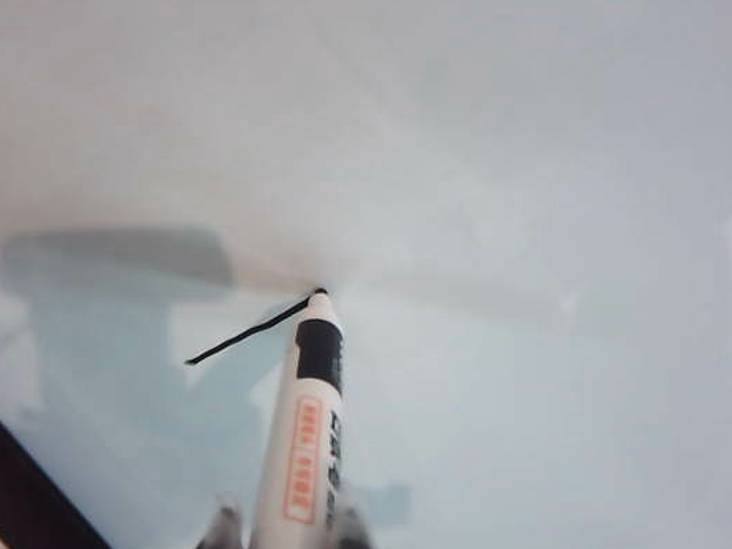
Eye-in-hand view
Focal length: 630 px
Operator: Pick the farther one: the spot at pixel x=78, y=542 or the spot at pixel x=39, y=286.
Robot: spot at pixel x=78, y=542
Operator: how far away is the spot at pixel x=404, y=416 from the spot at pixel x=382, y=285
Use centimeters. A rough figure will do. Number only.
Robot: 5
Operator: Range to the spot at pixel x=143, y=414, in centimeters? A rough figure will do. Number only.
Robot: 27
